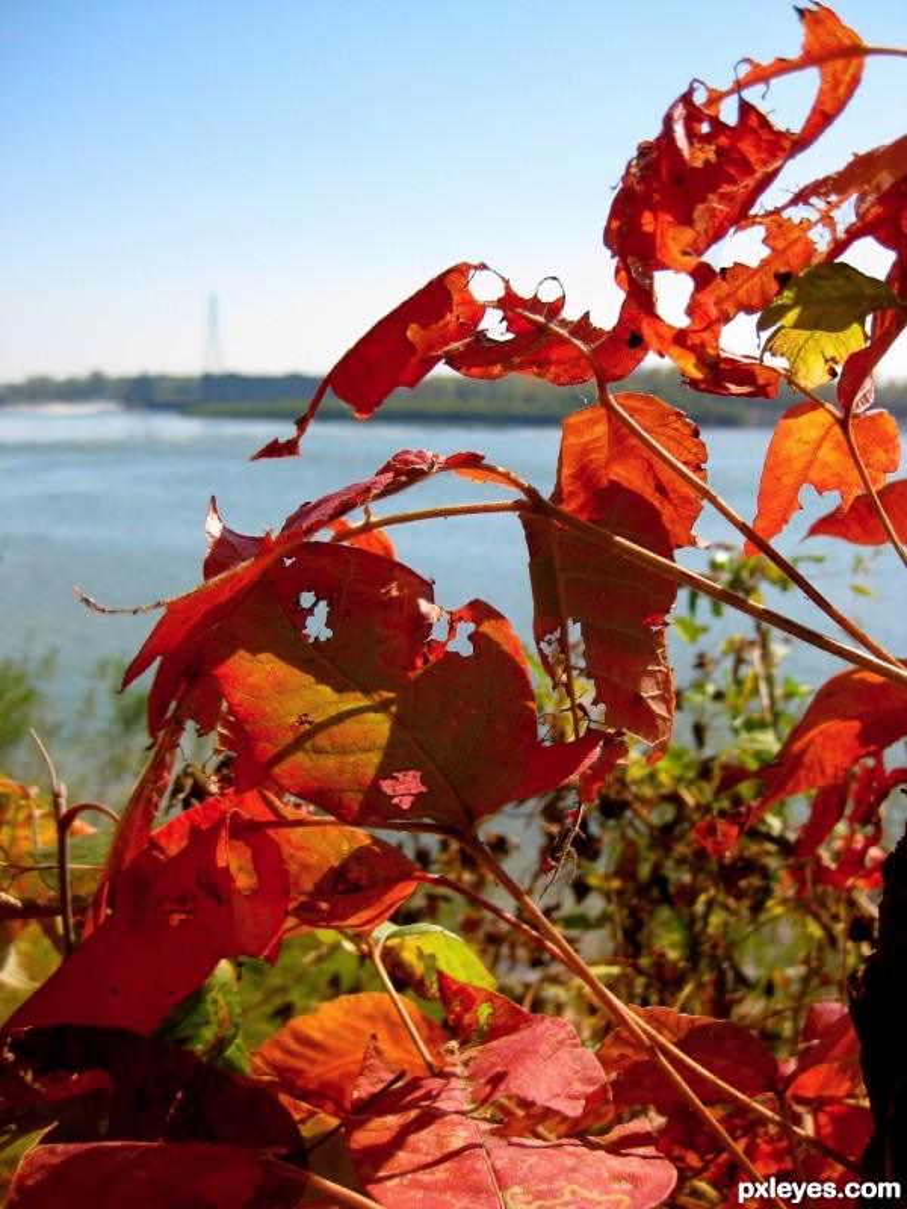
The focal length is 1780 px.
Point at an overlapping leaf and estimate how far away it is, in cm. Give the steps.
Position in the image: (375, 691)
Edge pixels: (230, 612), (587, 754)
Span in pixels = √((587 − 230)² + (754 − 612)²) = 384 px
Real span ≈ 9.1 cm
Depth = focal length × real span ÷ span in pixels = 1780 × 9.1 ÷ 384 = 42.2 cm
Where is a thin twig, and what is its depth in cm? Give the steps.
Position in the image: (62, 847)
Edge pixels: (35, 732), (71, 952)
Span in pixels = √((71 − 35)² + (952 − 732)²) = 223 px
Real span ≈ 6.5 cm
Depth = focal length × real span ÷ span in pixels = 1780 × 6.5 ÷ 223 = 51.9 cm
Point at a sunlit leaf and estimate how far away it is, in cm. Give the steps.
Position in the image: (606, 614)
Edge pixels: (597, 493), (658, 750)
Span in pixels = √((658 − 597)² + (750 − 493)²) = 264 px
Real span ≈ 6.7 cm
Depth = focal length × real span ÷ span in pixels = 1780 × 6.7 ÷ 264 = 45.2 cm
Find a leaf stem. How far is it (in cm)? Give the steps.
Position in the image: (646, 1031)
Edge pixels: (458, 837), (863, 1173)
Span in pixels = √((863 − 458)² + (1173 − 837)²) = 526 px
Real span ≈ 12.4 cm
Depth = focal length × real span ÷ span in pixels = 1780 × 12.4 ÷ 526 = 42.0 cm
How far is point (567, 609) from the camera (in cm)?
44.9
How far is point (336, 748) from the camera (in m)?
0.418
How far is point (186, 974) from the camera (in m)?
0.425
